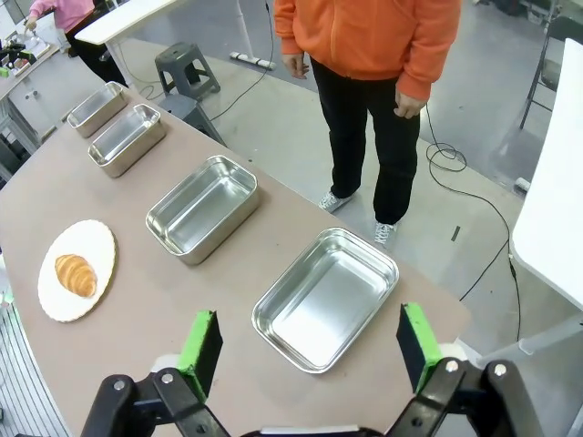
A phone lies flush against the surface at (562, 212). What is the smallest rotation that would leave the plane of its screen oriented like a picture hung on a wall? About 89°.
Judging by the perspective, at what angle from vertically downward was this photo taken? About 33°.
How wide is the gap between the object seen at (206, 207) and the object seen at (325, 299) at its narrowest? About 13 cm.
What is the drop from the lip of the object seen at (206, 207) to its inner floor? About 5 cm.
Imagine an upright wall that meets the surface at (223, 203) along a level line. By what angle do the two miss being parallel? About 89°.
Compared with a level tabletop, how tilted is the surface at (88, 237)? About 8°.
